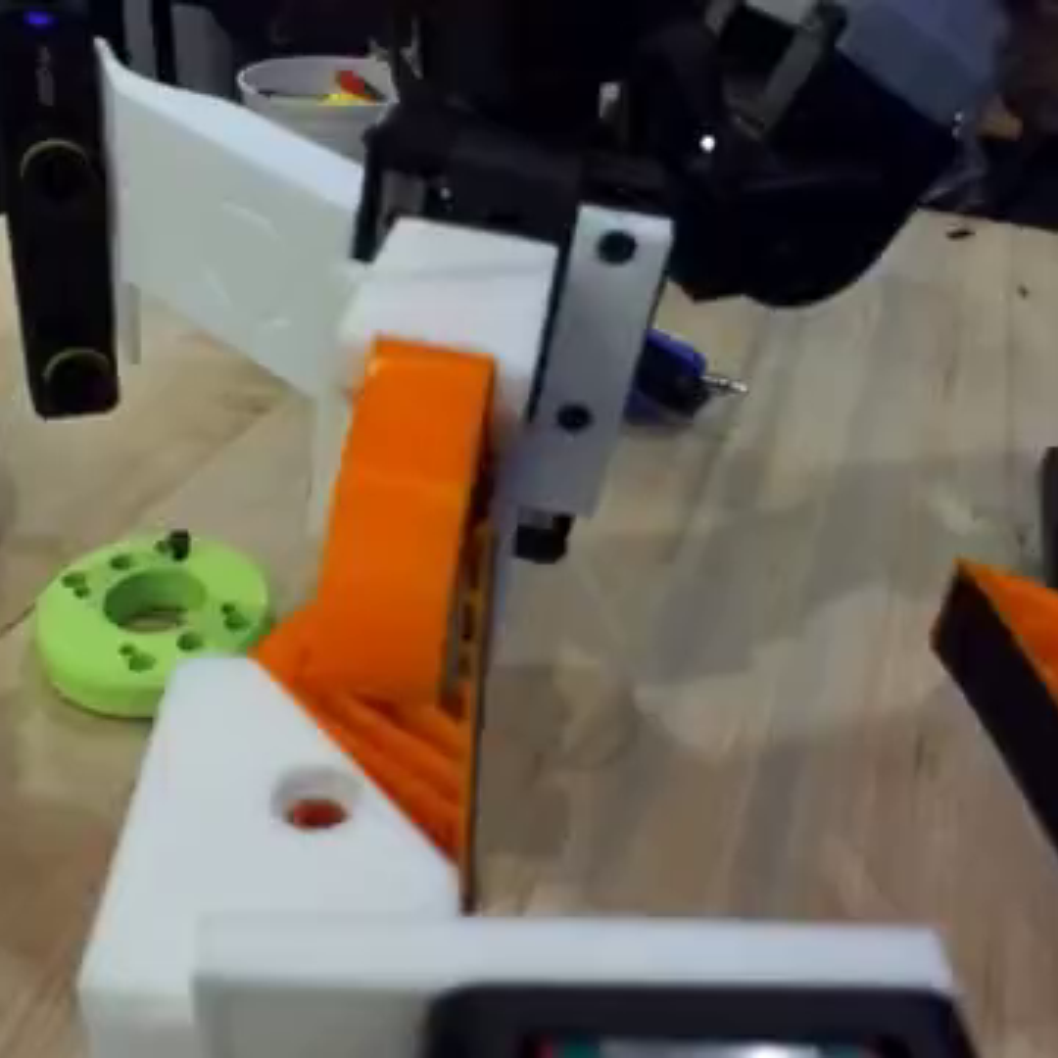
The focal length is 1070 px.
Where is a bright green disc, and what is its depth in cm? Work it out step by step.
Location: (154, 603)
Opposite edges: (54, 681), (236, 552)
Size in the image = sqrt((236 - 54)^2 + (681 - 552)^2) = 223 px
Real size: about 8.6 cm
Distance from the camera = focal length * real size / size in the image = 1070 * 8.6 / 223 = 41.3 cm
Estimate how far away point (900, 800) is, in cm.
37.3
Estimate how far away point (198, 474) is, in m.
0.51
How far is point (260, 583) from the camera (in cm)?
41.8
